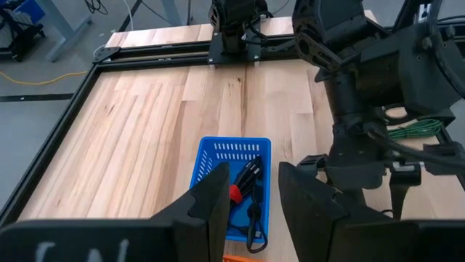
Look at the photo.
tool tip to the blue basket at (x=235, y=150) (m): 0.288
